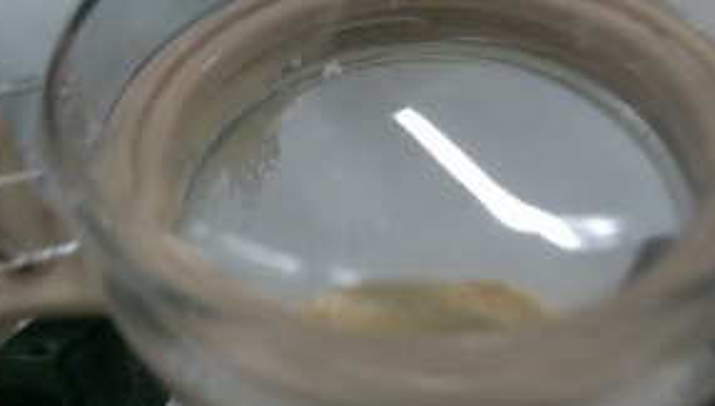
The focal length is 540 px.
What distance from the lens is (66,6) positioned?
279 mm

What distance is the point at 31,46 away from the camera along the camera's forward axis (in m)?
0.260

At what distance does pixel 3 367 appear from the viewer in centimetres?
6.1

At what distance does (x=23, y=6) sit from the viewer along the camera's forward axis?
28.4 cm
